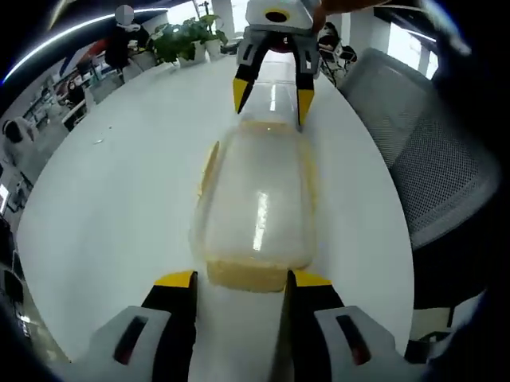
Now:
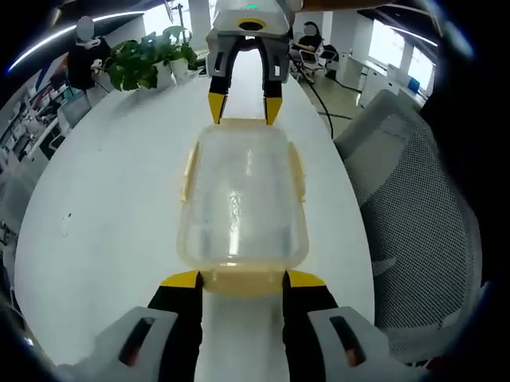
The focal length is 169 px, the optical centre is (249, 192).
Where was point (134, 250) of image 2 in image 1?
[175, 123]
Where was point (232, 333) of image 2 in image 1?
[253, 160]
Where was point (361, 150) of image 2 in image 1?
[357, 89]
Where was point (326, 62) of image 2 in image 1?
[345, 63]
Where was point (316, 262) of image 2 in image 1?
[324, 126]
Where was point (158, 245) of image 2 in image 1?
[199, 117]
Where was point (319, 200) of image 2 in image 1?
[323, 104]
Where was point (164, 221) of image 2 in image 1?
[206, 108]
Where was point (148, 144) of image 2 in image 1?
[192, 84]
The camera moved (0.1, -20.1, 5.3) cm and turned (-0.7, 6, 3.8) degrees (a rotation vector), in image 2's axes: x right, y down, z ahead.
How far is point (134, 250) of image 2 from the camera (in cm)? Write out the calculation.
In image 1: (175, 123)
Lens distortion: too large to triangulate
Depth by eye ≈ 19.5 cm
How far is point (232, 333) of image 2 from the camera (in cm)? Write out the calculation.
In image 1: (253, 160)
Lens distortion: too large to triangulate
Depth by eye ≈ 14.1 cm
